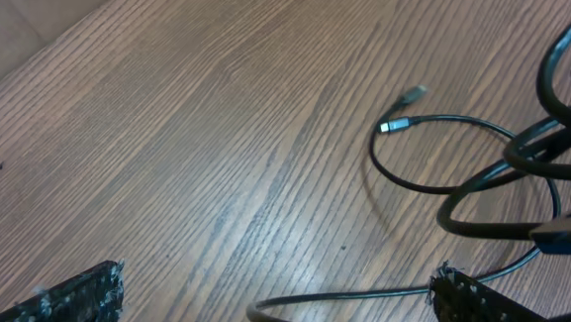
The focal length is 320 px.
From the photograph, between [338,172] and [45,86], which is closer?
[338,172]

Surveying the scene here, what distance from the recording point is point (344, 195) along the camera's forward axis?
27.5cm

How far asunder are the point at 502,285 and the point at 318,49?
269 mm

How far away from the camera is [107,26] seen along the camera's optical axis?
337 millimetres

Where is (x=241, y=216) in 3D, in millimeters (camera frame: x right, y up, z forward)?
(-36, -46, 264)

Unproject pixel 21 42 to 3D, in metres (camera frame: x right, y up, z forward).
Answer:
(-0.253, 0.114, 0.305)

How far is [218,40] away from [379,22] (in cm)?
17.7

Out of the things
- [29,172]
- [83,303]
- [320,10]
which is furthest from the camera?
[320,10]

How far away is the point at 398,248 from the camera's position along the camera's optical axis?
259 mm

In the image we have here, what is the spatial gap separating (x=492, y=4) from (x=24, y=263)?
530 millimetres

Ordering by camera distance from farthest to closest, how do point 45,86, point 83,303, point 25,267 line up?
point 45,86, point 25,267, point 83,303

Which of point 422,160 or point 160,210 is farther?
point 422,160

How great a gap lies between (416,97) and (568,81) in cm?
16.8

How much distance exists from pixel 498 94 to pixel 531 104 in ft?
0.11

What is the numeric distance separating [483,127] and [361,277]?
0.19 m

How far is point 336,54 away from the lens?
335 millimetres

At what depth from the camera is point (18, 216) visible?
0.837ft

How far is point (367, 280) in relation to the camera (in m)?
0.25

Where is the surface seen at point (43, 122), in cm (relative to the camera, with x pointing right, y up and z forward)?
(-22.1, 3.5, 28.9)

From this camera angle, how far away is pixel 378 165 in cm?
28.6

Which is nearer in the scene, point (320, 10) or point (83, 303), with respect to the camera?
point (83, 303)

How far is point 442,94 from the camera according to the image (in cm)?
32.2

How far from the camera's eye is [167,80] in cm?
31.3
